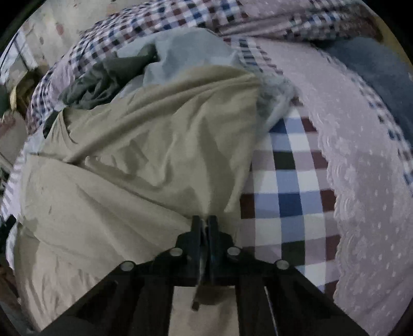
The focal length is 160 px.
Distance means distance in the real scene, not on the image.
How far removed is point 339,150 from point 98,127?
0.33 meters

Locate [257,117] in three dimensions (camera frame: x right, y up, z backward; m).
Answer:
(0.062, 0.072, -0.170)

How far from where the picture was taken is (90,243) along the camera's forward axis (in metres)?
0.13

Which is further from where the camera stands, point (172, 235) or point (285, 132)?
point (285, 132)

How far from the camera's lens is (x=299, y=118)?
171 millimetres

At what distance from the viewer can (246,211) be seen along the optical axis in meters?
0.14

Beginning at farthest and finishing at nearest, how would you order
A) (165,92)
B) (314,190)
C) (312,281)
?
1. (165,92)
2. (314,190)
3. (312,281)

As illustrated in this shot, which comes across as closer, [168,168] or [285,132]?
[168,168]

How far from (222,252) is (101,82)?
1.039 feet

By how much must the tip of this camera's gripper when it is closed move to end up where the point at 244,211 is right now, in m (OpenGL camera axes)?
(0.036, 0.008, -0.011)

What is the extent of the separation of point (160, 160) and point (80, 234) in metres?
0.13

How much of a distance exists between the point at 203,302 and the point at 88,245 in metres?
0.13

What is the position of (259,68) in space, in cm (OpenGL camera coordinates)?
(10.9, 21.9, -24.4)

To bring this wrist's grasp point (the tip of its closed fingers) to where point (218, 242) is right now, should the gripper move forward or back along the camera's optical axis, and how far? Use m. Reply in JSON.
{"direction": "back", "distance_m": 0.042}

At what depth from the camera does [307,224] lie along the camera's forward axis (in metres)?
0.12

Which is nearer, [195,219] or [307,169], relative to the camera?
[195,219]

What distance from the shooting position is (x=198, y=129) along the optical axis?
13.9cm

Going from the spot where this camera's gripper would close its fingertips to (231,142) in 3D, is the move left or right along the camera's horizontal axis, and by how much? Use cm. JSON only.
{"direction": "right", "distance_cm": 2.4}

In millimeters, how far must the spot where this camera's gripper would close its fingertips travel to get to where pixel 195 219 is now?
19

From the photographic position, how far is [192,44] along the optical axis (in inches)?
7.50

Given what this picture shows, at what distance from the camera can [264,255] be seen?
0.12m

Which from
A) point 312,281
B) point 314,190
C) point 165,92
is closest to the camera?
point 312,281

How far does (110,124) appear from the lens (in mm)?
169

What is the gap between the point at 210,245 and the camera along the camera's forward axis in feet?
0.28

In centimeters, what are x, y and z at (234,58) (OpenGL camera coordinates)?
(4.3, 17.1, -17.3)

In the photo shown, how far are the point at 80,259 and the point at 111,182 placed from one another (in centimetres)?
10.3
